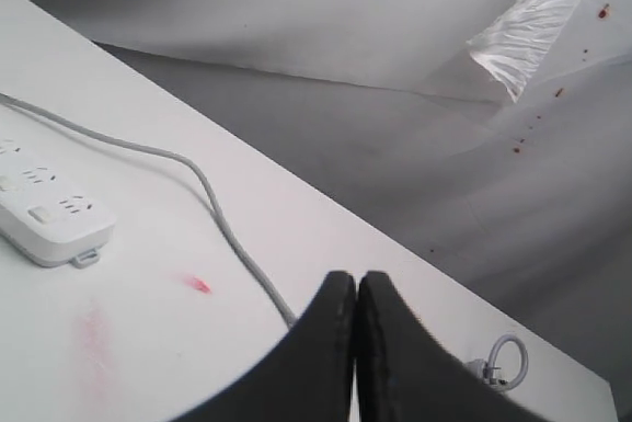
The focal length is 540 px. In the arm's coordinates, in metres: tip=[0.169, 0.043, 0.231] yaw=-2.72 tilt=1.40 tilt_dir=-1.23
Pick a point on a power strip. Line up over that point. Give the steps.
Power strip: pixel (45, 219)
Spot straight below the gripper: below the image
Error right in the image: about -0.138 m
Error up in the image: about 0.262 m
Image right, in the arm's axes = (cos(yaw), sin(yaw)) = (cos(-2.72), sin(-2.72)) = (-0.912, -0.409)
Image up, in the arm's axes = (-sin(yaw), cos(yaw)) = (0.409, -0.912)
Move = error right * image right + error up * image up = -0.138 * (-0.912, -0.409) + 0.262 * (0.409, -0.912) = (0.233, -0.183) m
Target = tip + move = (0.169, 0.043) + (0.233, -0.183) = (0.402, -0.140) m
Length of the move = sqrt(0.233^2 + (-0.183)^2) = 0.296 m
Already lined up (within 0.02 m)? 0.296 >= 0.02, so no
